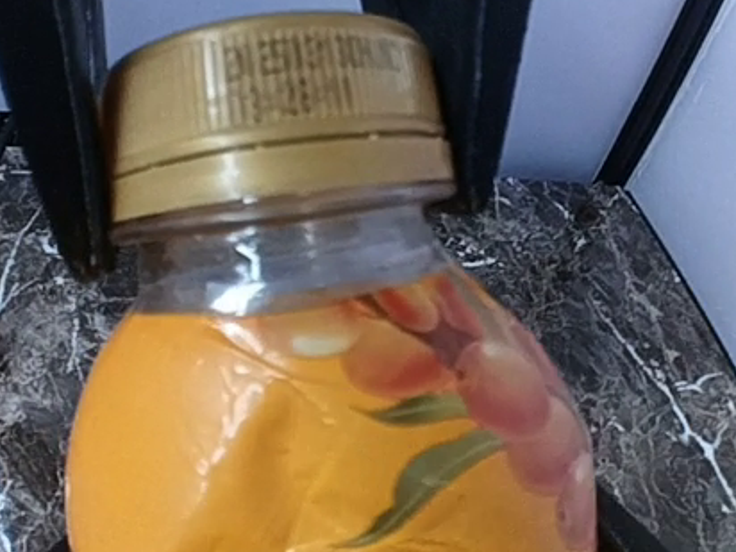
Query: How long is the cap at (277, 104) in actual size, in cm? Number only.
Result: 3.4
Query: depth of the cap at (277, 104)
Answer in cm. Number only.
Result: 5.2
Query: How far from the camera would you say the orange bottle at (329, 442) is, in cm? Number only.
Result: 4.7
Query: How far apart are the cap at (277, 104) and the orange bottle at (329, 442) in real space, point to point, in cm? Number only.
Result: 2.9
